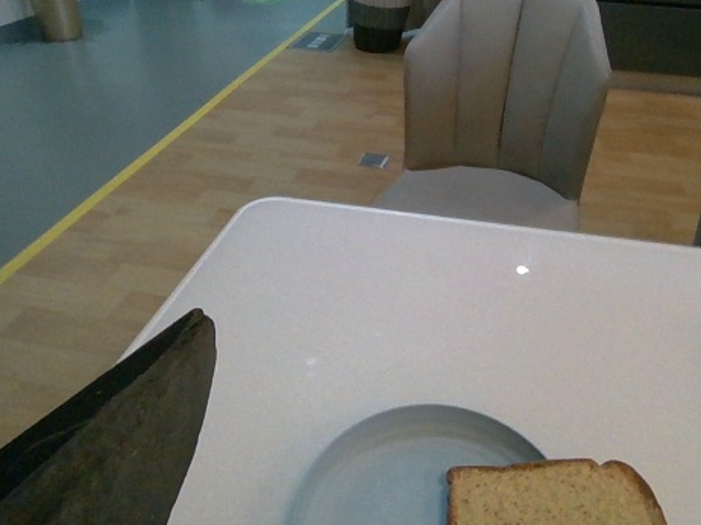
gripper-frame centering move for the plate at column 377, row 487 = left by 3 cm, down by 34 cm
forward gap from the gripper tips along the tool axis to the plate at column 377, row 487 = 21 cm
